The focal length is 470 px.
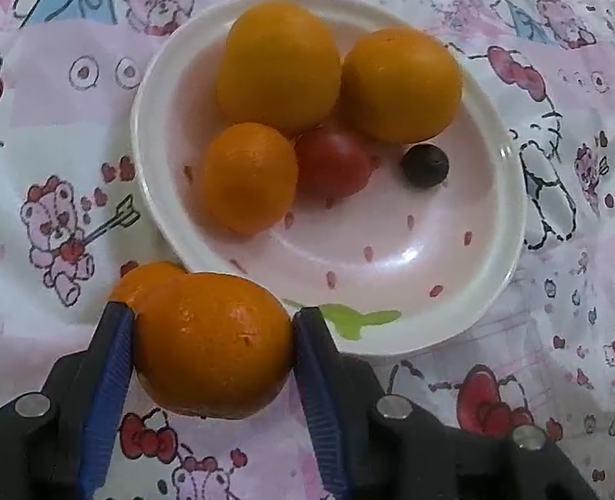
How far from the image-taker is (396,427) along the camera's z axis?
0.259 ft

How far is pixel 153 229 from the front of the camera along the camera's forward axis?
18.7 centimetres

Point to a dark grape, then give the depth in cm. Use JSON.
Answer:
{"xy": [427, 165], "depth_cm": 23.4}

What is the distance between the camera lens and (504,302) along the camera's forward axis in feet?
0.759

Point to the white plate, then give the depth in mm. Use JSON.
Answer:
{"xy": [452, 312], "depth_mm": 195}

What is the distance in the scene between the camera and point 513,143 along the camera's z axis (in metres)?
0.238

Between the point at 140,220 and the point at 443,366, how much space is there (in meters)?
0.153

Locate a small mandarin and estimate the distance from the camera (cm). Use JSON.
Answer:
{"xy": [247, 176], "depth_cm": 17.4}

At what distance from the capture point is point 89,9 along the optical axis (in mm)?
197

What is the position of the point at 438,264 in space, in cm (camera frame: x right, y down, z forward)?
(6.4, 0.8, 22.1)

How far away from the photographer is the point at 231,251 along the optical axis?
0.187 metres

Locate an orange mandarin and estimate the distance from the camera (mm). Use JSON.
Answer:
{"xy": [213, 354], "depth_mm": 105}

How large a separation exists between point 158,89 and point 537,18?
0.302m

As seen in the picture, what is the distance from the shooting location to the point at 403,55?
0.667ft

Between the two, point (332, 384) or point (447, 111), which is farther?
point (447, 111)

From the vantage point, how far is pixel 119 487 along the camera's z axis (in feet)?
0.499

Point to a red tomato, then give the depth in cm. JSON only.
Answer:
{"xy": [334, 161], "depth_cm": 20.2}

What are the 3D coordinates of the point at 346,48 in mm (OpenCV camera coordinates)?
(26, -113, 249)

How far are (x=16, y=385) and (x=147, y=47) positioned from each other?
169 millimetres

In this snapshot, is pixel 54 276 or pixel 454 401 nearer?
pixel 54 276

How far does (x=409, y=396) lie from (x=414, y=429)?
0.133m

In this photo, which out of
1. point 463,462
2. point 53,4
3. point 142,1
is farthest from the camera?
point 142,1
